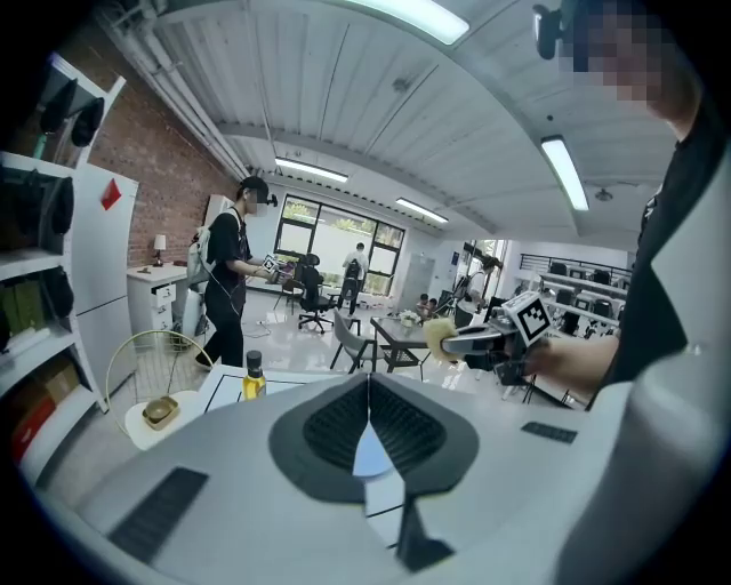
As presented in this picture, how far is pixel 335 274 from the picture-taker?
4.734 meters

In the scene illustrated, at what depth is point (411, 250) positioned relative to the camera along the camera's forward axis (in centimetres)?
475.3

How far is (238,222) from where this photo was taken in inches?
34.86

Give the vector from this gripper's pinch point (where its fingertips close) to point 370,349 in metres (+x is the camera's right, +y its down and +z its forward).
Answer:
(0.024, 0.458, 1.378)

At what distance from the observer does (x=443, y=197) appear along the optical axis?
9.429 ft

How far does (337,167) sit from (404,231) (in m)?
2.789

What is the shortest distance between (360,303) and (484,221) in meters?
3.748

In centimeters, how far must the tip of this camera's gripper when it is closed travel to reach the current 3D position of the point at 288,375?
59.5

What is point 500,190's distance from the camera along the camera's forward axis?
6.826ft

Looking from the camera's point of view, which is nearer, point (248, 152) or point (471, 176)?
point (471, 176)

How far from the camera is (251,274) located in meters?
0.959

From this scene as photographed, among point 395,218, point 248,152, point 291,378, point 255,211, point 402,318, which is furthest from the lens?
point 395,218

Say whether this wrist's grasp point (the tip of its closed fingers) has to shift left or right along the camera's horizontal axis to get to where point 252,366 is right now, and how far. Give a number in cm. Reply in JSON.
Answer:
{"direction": "left", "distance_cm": 25.2}

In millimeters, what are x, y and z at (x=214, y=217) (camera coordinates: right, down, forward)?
(-2639, -1282, 2261)

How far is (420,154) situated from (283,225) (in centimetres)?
360.8

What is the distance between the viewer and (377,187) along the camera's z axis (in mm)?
3456

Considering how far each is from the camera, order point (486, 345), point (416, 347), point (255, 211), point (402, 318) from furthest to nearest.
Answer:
point (402, 318) > point (416, 347) > point (255, 211) > point (486, 345)

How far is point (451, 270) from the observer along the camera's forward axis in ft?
16.986

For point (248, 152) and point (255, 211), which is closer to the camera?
point (255, 211)

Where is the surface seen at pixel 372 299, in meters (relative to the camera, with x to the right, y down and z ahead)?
(0.166, 0.233, 4.870)

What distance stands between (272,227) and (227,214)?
352.2 cm

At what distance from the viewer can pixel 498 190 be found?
6.945ft

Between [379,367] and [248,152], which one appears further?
[248,152]

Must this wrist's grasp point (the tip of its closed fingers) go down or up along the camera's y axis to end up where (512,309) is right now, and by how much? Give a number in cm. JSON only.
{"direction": "up", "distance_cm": 2.5}

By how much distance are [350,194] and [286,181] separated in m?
1.622

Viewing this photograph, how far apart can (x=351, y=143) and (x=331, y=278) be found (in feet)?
10.864

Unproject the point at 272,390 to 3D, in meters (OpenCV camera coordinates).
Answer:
(-0.304, 0.317, 0.469)
